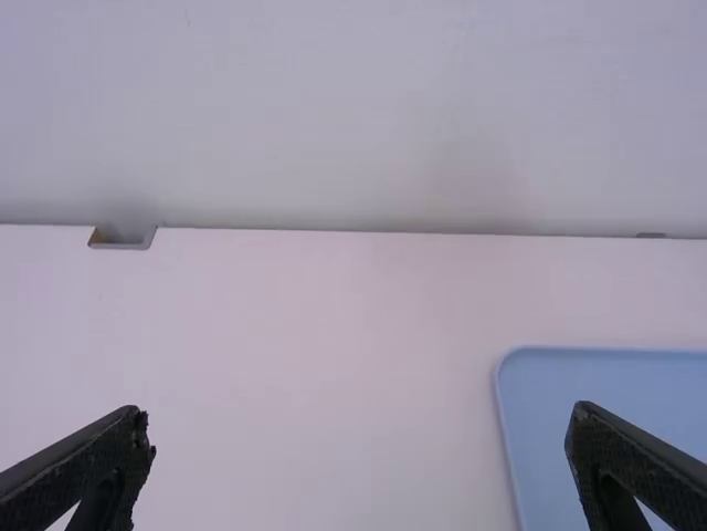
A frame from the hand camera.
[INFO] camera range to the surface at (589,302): 41.0 centimeters
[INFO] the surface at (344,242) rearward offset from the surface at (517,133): 5.9 centimeters
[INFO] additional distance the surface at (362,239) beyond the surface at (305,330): 6.9 centimeters
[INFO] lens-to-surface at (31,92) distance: 36.8 centimeters
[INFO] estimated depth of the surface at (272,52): 33.8 centimeters
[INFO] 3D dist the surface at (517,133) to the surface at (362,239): 17.8 centimeters
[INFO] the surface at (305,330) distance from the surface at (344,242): 10.9 centimeters
